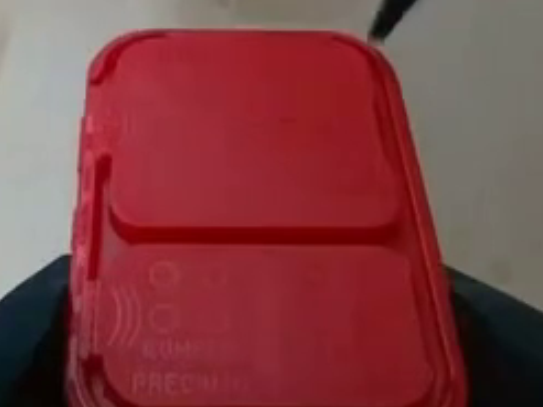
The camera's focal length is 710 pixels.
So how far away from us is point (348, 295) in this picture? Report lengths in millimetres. Somewhere near 86mm.
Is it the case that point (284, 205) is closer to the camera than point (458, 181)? Yes
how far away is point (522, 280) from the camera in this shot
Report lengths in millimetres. Roughly 237mm from the viewpoint.
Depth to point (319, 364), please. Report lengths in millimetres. 81mm.
